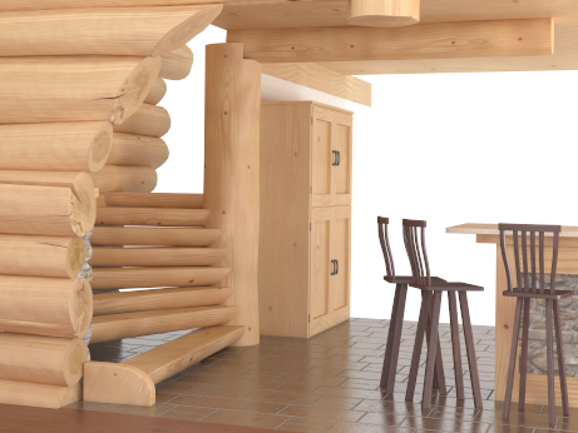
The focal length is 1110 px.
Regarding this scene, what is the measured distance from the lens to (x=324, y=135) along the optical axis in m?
11.9

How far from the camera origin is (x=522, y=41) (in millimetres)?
9939

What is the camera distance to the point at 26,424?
7.00 metres

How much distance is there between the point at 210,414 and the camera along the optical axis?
7.52m

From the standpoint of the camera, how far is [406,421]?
7565 mm

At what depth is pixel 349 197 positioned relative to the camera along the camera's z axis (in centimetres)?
1293

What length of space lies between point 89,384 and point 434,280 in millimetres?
2669

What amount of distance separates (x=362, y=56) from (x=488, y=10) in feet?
4.46

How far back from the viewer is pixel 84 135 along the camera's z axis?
7.54 metres

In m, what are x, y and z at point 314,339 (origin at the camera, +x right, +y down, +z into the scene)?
(0.24, 1.23, 11.27)

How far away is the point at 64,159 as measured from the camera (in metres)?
7.61

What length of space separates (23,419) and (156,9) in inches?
112

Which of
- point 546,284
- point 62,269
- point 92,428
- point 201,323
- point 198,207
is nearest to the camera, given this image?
point 92,428

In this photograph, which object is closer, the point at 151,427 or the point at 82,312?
the point at 151,427

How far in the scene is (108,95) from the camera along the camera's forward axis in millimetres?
7503

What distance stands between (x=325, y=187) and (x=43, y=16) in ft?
16.5

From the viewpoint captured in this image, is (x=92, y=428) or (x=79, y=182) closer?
(x=92, y=428)

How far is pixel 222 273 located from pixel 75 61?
11.5ft

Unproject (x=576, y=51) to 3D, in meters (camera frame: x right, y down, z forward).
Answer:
(3.09, -1.80, 12.41)

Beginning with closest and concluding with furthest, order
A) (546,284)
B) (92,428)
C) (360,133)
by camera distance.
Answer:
(92,428) → (546,284) → (360,133)

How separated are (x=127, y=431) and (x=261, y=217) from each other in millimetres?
4799

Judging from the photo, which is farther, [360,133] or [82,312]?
[360,133]

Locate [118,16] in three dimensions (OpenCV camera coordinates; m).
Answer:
(-1.15, -1.35, 7.40)
